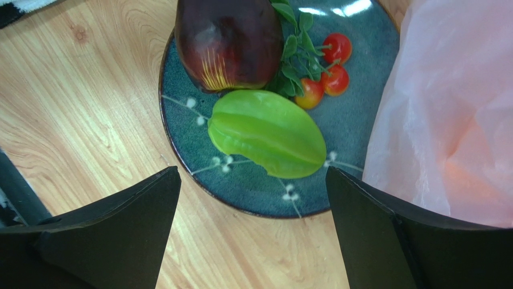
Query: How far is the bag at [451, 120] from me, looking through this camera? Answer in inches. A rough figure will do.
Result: approx. 7 in
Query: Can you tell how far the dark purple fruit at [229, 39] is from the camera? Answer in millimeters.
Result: approx. 154 mm
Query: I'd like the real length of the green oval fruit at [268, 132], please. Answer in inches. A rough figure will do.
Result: approx. 4 in
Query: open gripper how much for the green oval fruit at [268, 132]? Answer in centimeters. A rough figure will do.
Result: approx. 5 cm
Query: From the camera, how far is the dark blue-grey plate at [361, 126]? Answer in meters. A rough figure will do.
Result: approx. 0.24 m
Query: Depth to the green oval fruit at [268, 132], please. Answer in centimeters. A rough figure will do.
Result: approx. 19 cm
